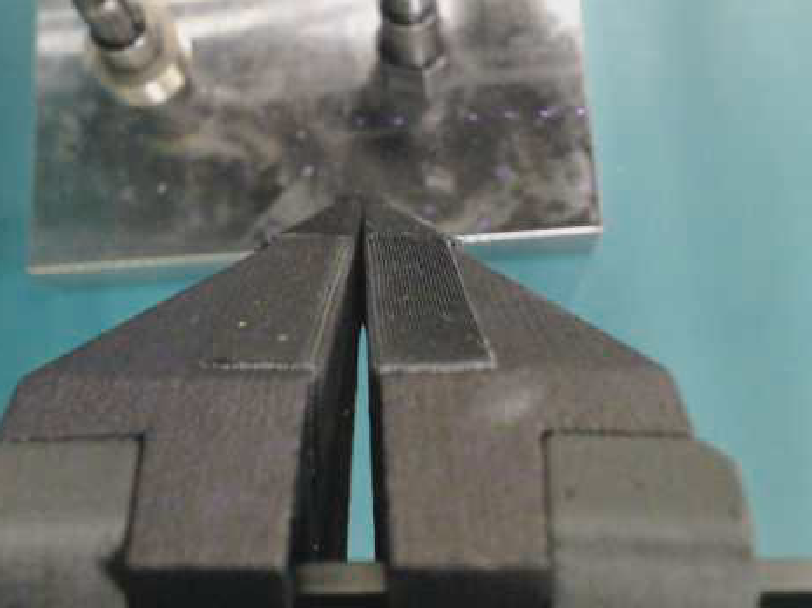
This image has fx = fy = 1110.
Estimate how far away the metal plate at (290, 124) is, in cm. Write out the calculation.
True size ≈ 14.7 cm
Opposite edges: (39, 109), (582, 61)
Size in pixels = √((582 - 39)² + (109 - 61)²) = 545 px
Depth = focal length × true size / size in pixels = 1110 × 14.7 / 545 = 29.9 cm
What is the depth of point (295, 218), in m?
0.287
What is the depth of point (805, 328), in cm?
29.1
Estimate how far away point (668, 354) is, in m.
0.292
